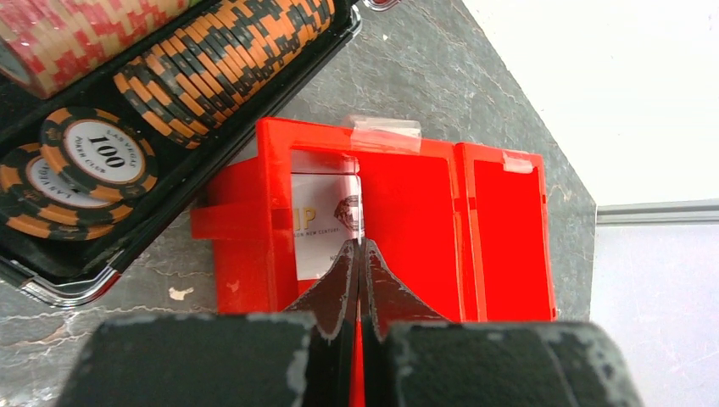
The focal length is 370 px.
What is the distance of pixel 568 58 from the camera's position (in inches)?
16.04

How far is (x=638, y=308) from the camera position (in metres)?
0.570

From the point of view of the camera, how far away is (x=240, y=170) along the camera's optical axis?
151mm

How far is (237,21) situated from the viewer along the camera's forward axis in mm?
158

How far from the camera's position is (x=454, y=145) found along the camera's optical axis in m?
0.207

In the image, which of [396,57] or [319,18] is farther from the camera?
[396,57]

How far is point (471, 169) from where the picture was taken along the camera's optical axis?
0.208 m

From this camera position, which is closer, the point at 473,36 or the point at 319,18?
the point at 319,18

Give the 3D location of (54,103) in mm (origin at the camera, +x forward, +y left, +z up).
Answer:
(128, 110, 36)

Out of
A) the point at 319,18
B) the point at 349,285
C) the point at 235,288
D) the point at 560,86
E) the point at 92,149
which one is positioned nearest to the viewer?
the point at 349,285

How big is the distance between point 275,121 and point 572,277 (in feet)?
1.801

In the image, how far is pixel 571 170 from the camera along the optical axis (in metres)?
0.565

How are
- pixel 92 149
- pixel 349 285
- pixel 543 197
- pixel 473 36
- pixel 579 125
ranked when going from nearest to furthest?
1. pixel 349 285
2. pixel 92 149
3. pixel 543 197
4. pixel 473 36
5. pixel 579 125

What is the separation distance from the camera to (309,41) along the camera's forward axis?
7.66 inches

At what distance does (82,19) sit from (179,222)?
90mm

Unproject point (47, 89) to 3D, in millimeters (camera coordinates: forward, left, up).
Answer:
(121, 106, 39)

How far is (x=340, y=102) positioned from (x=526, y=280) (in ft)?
0.656

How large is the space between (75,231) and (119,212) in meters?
0.015

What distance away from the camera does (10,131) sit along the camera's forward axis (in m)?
0.119

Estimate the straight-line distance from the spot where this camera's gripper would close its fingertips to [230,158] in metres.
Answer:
0.070

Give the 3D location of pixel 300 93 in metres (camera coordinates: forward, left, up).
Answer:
(0.231, 0.041, 0.070)

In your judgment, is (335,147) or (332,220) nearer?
(335,147)

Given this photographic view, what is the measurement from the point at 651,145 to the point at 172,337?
61.9 cm

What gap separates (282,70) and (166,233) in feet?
0.324

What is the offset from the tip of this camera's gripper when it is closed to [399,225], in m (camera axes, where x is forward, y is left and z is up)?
(0.078, -0.023, 0.005)

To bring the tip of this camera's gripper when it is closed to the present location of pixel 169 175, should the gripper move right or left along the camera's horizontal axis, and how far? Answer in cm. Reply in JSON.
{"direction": "left", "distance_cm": 8.0}

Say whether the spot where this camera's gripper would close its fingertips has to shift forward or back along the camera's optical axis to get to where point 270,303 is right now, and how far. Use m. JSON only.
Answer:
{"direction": "back", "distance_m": 0.027}
